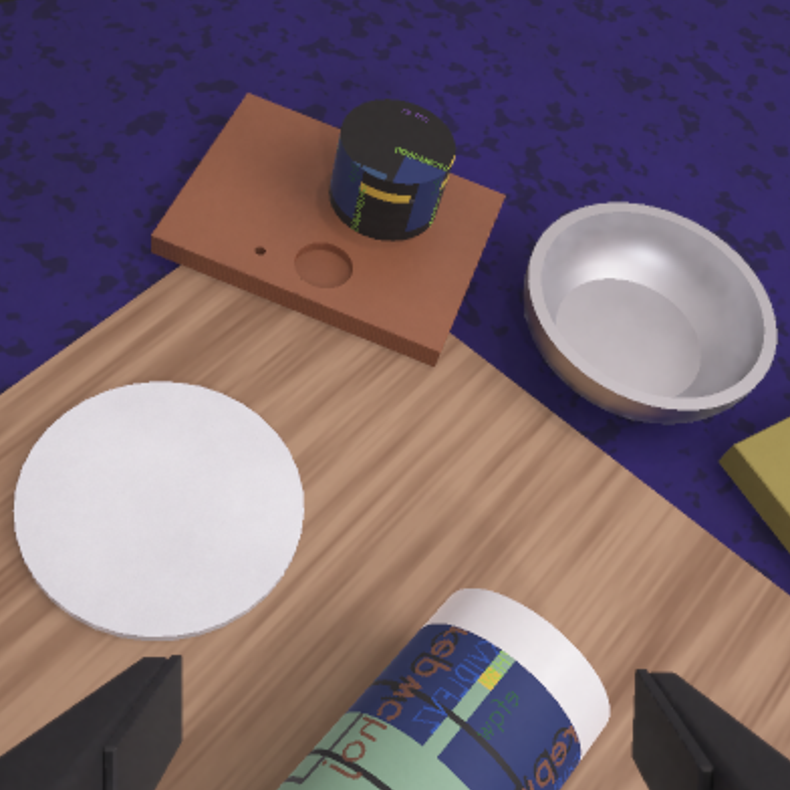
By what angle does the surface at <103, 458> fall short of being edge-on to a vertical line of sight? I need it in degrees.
90
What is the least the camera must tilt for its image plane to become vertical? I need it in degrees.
55
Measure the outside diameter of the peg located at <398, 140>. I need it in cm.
4
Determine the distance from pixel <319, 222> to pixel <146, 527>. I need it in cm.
14
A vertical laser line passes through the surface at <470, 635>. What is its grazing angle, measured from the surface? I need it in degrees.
56
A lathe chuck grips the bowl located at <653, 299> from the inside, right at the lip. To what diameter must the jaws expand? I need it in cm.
9
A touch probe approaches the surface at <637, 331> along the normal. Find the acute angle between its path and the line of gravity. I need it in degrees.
0
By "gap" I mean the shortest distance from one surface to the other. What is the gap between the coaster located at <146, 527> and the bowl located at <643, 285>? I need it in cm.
10
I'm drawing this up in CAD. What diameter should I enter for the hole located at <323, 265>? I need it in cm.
2
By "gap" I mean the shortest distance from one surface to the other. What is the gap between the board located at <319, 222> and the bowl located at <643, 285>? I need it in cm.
2
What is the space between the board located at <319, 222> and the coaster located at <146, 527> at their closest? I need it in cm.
5
